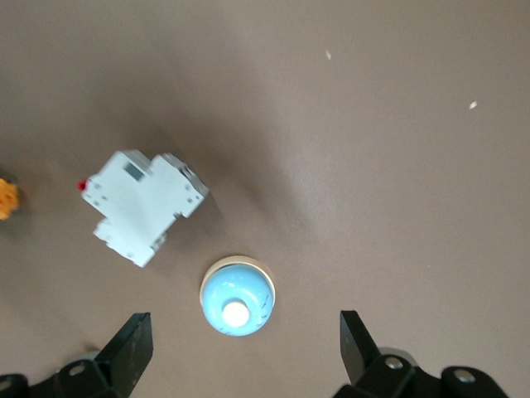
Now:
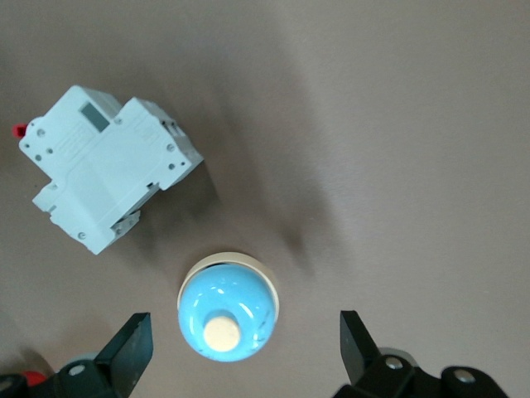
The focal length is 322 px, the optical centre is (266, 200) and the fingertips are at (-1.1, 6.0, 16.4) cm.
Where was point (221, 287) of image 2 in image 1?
[231, 281]
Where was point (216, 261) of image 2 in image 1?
[226, 263]
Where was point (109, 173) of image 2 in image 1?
[146, 209]
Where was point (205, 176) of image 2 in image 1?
[212, 201]
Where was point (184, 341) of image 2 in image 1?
[208, 323]
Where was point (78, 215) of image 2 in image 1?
[126, 240]
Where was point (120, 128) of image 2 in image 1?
[152, 178]
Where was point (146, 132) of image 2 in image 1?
[169, 178]
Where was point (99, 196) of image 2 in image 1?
[140, 226]
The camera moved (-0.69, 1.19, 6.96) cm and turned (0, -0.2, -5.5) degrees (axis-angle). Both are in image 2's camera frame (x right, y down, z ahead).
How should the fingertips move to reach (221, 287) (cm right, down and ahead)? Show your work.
Same point in image 1: (231, 281)
Lens distortion: small, but the shift is too small to rely on once the turn is undone
Estimated depth ≈ 18.0 cm
Right of the camera = (x - centre x) · depth / focal length = (221 - 266) · 18.0 / 322 = -2.5 cm
Down from the camera = (y - centre y) · depth / focal length = (287 - 200) · 18.0 / 322 = 4.9 cm
From the fingertips = (right, down, depth) - fingertips = (-2.5, 4.9, 18.0) - (-1.1, 6.0, 16.4) = (-1.4, -1.1, 1.6) cm
Would closing now pinch that exact spot? no
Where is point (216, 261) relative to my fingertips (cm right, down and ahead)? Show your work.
Same point in image 1: (226, 263)
Lens distortion: small
Corrected for the turn = (226, 263) rotated by (0, 0.2, 5.5) degrees = (221, 259)
Shift in x = 221 - 216 = 5 px, too small to triangulate
Estimated depth ≈ 19.6 cm
Right of the camera = (x - centre x) · depth / focal length = (216 - 266) · 19.6 / 322 = -3.0 cm
Down from the camera = (y - centre y) · depth / focal length = (261 - 200) · 19.6 / 322 = 3.7 cm
From the fingertips = (right, down, depth) - fingertips = (-3.0, 3.7, 19.6) - (-1.1, 6.0, 16.4) = (-1.9, -2.3, 3.2) cm
Would closing now pinch that exact spot? no
